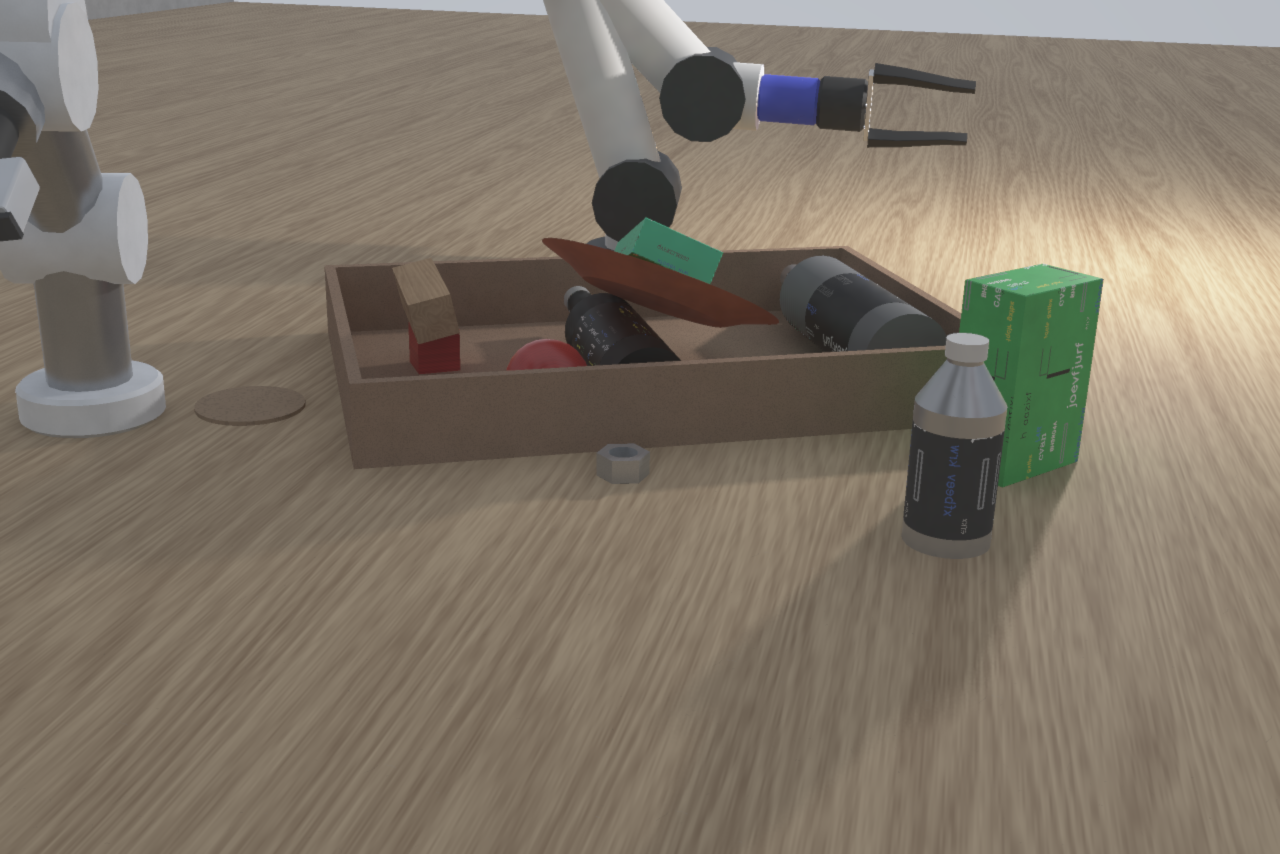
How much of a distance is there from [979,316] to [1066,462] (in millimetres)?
164

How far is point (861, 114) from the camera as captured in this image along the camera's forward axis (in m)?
1.715

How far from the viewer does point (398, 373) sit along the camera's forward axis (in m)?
1.405

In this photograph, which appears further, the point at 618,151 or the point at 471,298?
the point at 618,151

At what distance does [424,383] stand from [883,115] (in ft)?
7.513

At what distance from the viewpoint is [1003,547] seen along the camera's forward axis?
41.91 inches

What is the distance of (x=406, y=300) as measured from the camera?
135.8 centimetres

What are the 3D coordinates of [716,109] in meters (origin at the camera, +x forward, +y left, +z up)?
(1.718, -0.093, 0.385)

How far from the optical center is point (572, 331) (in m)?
1.392

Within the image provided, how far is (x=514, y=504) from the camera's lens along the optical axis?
1.117m

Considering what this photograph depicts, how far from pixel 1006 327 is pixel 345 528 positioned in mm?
544

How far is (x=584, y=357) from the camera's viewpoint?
1.340 meters

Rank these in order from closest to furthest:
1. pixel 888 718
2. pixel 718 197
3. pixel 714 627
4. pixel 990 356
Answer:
pixel 888 718 → pixel 714 627 → pixel 990 356 → pixel 718 197

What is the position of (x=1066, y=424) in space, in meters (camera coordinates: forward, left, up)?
(1.204, -0.363, 0.002)

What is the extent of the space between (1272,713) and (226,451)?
82.9cm

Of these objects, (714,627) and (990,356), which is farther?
(990,356)

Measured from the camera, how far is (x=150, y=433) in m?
1.243
